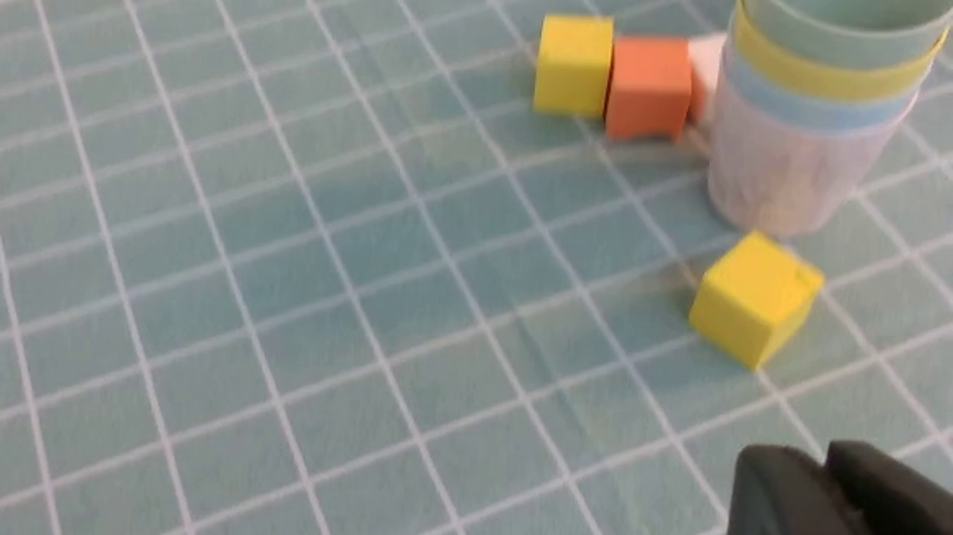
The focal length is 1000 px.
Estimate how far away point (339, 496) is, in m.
0.396
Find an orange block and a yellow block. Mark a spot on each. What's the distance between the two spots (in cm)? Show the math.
Orange block: at (650, 84), depth ≈ 47.9 cm
Yellow block: at (757, 293), depth ≈ 40.5 cm
Difference across the image ≈ 10.1 cm
Depth difference = 47.9 − 40.5 = 7.4 cm
Distance = √(difference across the image² + depth difference²) = √(10.1² + 7.4²) = 12.5 cm
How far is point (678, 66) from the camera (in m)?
0.485
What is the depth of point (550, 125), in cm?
52.0
